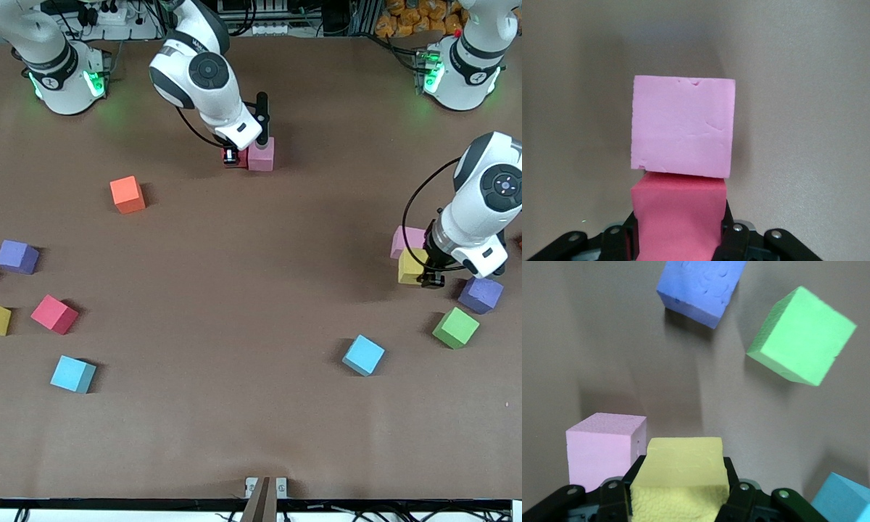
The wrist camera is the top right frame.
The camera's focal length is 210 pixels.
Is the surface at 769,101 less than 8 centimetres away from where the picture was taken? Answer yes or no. No
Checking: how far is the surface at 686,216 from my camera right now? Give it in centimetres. About 12.5 centimetres
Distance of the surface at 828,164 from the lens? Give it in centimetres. About 17.3 centimetres
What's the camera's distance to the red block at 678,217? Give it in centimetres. About 12.6 centimetres
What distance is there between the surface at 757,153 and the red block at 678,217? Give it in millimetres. About 91 millimetres
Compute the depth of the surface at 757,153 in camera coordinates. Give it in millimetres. About 182 millimetres
